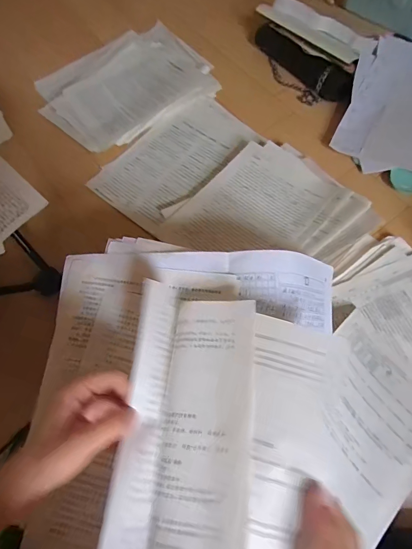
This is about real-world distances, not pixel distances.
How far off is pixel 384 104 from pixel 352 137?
10.9 cm

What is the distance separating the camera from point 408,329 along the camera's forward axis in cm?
53.8

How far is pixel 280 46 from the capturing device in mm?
751

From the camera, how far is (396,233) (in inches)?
24.00

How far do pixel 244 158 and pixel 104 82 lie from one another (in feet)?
1.200

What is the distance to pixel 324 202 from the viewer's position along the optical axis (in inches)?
24.36

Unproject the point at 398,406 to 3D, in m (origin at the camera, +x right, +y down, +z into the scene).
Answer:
(0.258, 0.178, 0.471)

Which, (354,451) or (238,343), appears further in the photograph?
(354,451)

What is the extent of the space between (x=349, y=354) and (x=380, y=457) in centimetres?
12.9

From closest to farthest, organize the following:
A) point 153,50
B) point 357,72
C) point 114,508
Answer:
1. point 114,508
2. point 357,72
3. point 153,50

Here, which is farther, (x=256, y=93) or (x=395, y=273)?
(x=256, y=93)

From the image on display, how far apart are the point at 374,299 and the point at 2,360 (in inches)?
23.98

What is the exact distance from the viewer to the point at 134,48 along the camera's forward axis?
78.7 cm

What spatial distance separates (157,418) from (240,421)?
0.074 meters

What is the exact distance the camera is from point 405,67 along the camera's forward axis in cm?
71.9

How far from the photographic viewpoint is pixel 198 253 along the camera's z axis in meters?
0.415

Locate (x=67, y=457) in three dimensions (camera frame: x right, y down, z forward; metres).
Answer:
(-0.102, 0.135, 0.258)

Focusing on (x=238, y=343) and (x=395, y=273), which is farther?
(x=395, y=273)

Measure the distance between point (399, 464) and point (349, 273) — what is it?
0.274 metres

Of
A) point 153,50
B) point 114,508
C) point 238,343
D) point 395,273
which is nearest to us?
point 114,508

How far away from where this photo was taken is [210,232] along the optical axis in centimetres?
59.0

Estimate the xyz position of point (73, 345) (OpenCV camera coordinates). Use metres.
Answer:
(-0.146, 0.078, 0.384)

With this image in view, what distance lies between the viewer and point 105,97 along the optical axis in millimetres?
735
